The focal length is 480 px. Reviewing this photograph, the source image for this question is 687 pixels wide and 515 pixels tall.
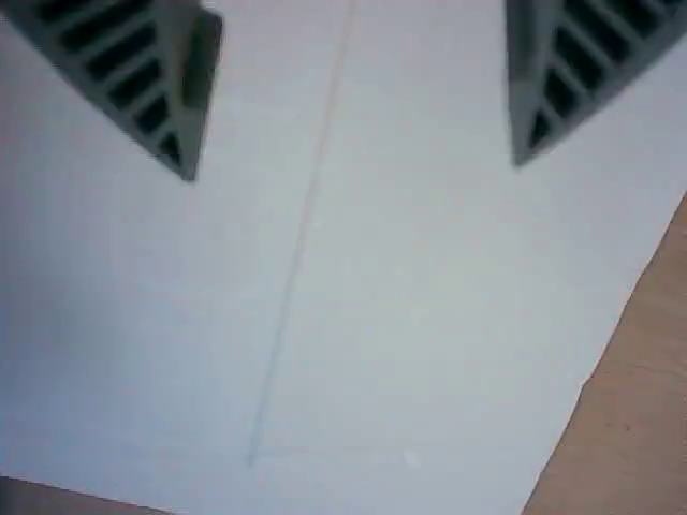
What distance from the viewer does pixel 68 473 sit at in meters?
0.32

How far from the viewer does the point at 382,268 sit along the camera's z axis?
309 millimetres

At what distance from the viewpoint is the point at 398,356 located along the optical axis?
0.32 metres

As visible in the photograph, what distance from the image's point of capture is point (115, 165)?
0.27 metres

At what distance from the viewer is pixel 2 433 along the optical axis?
0.31 meters

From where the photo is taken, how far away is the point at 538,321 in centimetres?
32.9

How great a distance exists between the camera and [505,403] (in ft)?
1.07

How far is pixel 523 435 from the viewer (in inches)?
12.91
